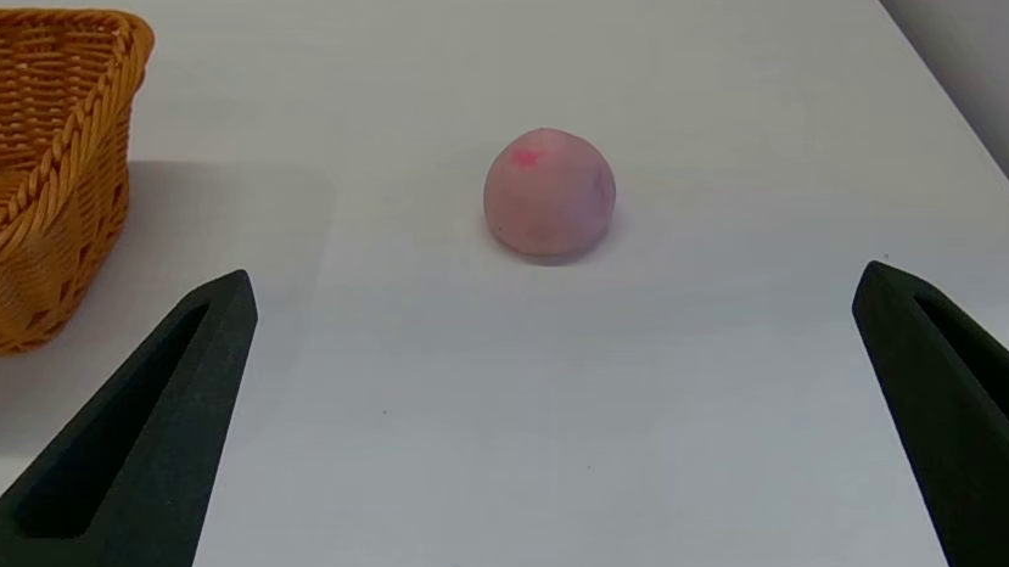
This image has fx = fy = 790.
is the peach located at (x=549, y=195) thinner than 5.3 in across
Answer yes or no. Yes
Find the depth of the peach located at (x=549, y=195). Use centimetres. 35.0 cm
